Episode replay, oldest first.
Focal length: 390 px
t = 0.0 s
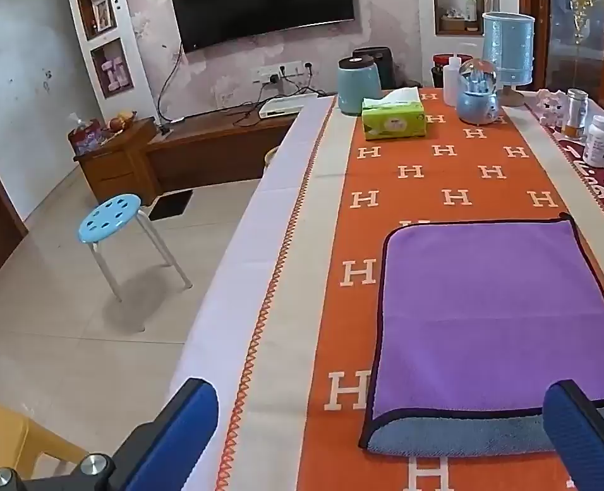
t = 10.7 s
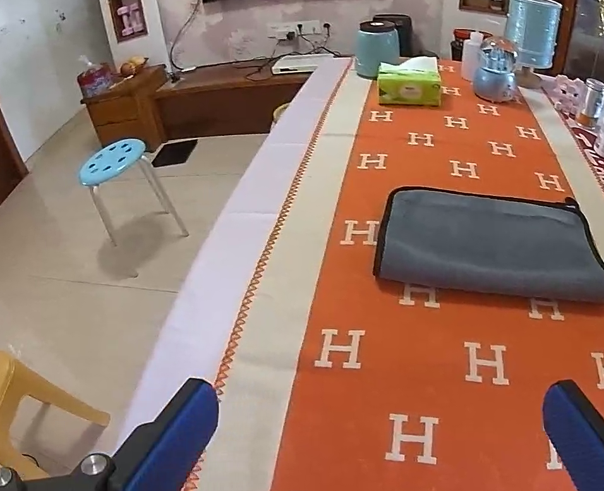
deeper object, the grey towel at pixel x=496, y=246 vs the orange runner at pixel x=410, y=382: grey towel
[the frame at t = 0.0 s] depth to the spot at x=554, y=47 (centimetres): 125.4
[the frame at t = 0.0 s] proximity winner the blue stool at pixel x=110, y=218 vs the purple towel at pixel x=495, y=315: purple towel
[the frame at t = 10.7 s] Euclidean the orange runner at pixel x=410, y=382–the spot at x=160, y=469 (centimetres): 31.7
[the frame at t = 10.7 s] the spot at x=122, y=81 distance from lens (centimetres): 226.0
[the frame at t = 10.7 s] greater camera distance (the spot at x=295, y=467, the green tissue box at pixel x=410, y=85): green tissue box at pixel x=410, y=85
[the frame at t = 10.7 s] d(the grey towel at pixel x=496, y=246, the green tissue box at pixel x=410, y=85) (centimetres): 45.6
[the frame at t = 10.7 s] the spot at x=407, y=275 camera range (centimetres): 42.4
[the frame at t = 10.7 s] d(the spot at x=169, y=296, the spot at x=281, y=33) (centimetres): 174.6
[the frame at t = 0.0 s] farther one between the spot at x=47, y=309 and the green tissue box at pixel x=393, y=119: spot at x=47, y=309
